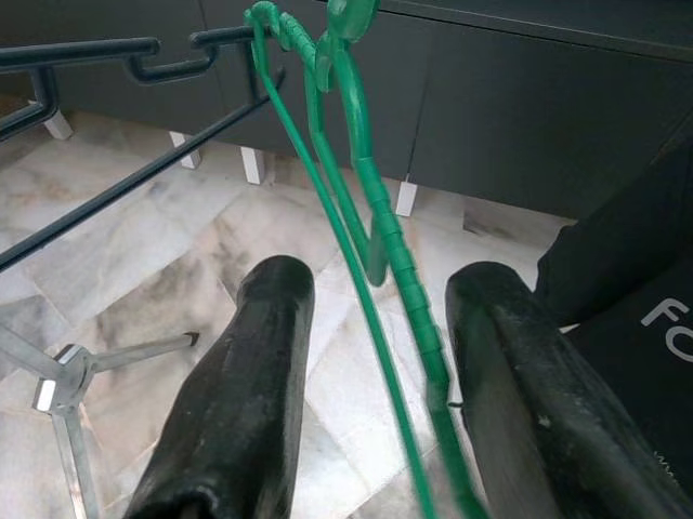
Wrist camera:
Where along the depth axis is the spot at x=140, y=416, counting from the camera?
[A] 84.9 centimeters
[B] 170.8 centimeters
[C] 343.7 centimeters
A
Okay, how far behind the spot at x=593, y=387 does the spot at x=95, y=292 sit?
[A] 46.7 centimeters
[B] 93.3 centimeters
B
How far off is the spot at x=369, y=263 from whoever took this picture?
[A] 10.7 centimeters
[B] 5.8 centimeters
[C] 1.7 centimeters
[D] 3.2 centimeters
A
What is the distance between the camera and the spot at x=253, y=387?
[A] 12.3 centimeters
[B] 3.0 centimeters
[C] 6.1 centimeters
C
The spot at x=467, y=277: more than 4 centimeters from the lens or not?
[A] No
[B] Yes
B
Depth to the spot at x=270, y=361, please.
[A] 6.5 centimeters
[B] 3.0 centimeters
A
